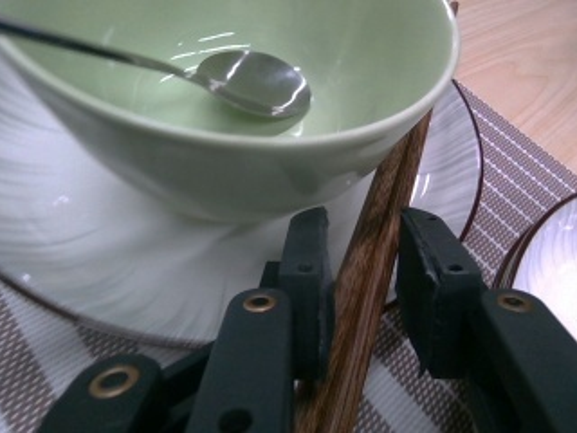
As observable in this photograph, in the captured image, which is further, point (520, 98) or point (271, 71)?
point (520, 98)

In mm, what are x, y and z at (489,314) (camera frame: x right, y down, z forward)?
(34, 17, 63)

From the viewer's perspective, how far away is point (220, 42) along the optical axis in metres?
0.17

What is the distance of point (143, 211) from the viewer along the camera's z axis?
0.15 m

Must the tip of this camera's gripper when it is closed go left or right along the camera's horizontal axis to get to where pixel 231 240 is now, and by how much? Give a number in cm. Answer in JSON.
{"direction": "left", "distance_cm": 4.1}

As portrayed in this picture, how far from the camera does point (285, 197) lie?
0.10m

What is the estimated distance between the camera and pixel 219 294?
0.438 ft

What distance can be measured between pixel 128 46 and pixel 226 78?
3.4cm

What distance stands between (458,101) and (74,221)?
5.99 inches

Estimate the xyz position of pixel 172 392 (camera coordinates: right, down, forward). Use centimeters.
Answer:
(-1.9, 2.8, 6.5)

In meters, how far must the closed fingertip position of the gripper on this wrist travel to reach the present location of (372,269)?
0.02

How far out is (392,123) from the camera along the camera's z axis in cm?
8.3

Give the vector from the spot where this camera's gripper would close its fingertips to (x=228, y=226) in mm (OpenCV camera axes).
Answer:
(-43, -4, 37)

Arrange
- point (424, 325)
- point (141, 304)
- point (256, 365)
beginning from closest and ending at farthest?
point (256, 365) → point (424, 325) → point (141, 304)

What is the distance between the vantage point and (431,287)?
0.07 metres

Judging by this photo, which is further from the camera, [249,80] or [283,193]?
[249,80]

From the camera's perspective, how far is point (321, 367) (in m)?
0.07

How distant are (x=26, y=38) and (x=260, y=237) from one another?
0.09 metres

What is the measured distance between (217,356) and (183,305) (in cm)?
7.4

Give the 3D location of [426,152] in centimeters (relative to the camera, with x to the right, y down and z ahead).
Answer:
(5.8, -2.7, 15.9)

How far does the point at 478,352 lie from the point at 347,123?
0.11 m

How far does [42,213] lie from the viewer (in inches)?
5.13

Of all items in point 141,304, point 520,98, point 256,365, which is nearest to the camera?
point 256,365

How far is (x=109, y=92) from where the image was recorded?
132 mm

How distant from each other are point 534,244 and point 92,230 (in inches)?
5.60

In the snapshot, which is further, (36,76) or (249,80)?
(249,80)

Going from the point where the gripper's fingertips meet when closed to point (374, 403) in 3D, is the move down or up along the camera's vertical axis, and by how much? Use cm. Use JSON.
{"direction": "down", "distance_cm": 5.1}
